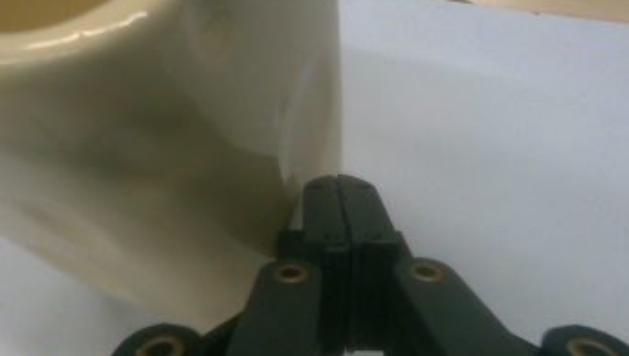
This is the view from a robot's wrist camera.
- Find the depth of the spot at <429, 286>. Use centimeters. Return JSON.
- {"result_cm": 6.7}
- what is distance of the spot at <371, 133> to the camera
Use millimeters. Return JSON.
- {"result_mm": 180}
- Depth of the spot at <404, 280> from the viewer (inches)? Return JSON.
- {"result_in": 2.7}
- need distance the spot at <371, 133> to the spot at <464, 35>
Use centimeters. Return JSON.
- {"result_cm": 8.6}
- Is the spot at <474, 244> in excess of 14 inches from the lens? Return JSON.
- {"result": false}
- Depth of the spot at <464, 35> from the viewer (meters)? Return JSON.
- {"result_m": 0.216}
